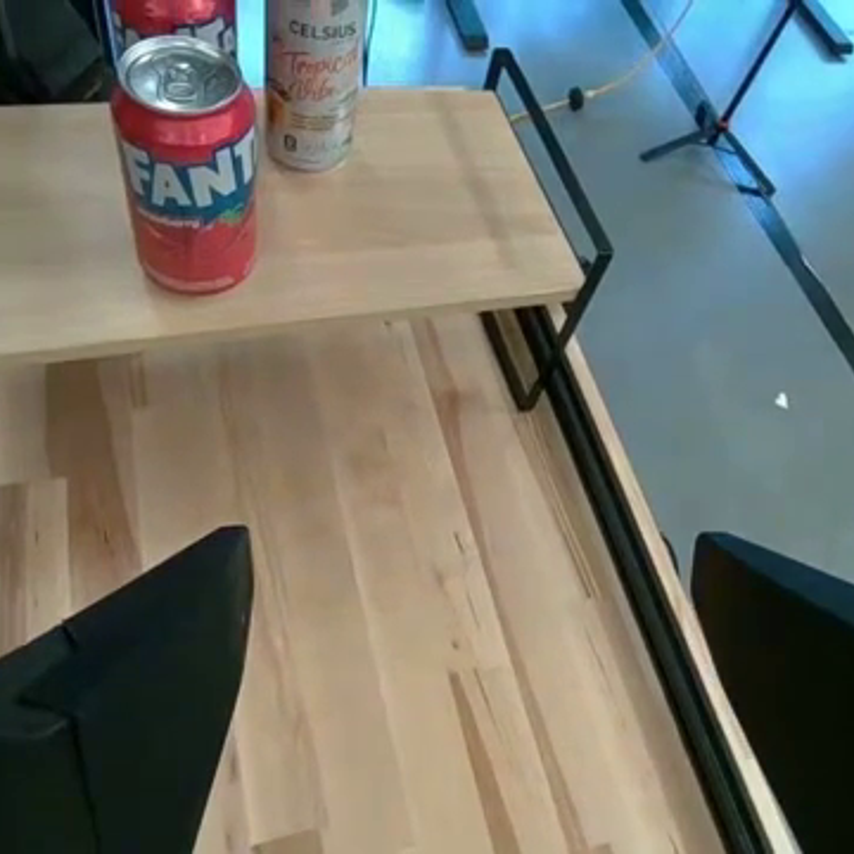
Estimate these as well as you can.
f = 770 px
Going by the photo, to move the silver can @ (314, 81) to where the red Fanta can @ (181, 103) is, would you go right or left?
left

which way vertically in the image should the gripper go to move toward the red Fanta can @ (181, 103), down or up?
up

